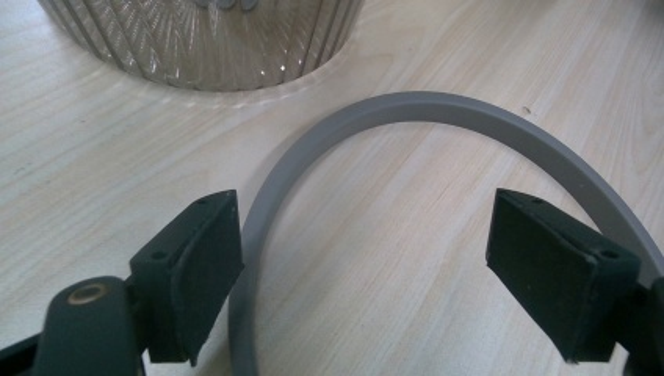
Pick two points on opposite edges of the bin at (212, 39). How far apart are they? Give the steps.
True size ~ 12.2 cm
Edge pixels: (82, 46), (342, 46)
Size in the image = 342 - 82 = 260 px
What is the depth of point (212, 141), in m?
0.155
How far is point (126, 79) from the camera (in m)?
0.158
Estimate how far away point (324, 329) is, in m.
0.131
